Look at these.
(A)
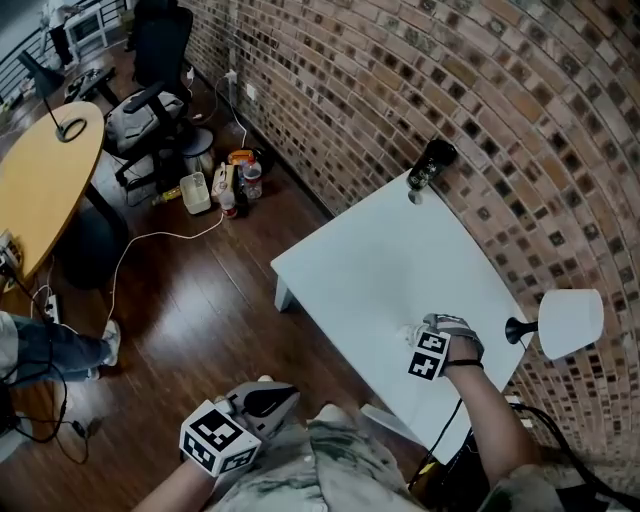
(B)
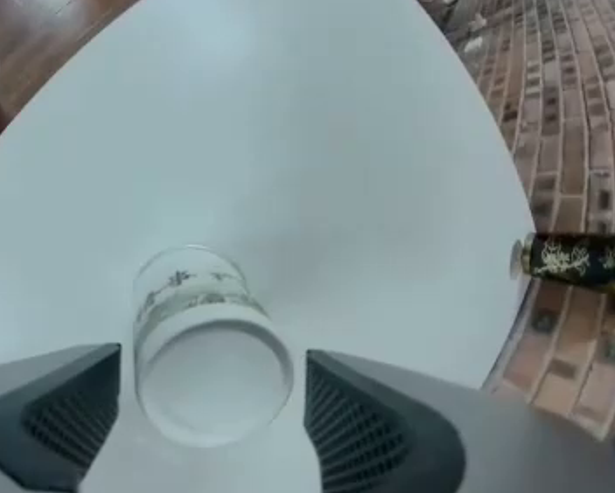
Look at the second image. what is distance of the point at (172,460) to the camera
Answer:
15.9 cm
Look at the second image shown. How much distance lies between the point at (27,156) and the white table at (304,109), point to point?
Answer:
18.9 cm
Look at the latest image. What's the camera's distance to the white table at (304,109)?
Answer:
17.9 cm
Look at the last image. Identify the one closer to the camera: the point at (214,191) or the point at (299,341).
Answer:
The point at (214,191)
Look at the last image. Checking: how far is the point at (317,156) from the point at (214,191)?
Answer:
8.0 cm
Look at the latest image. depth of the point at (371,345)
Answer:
23.9 cm
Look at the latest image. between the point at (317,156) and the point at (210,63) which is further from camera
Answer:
The point at (317,156)
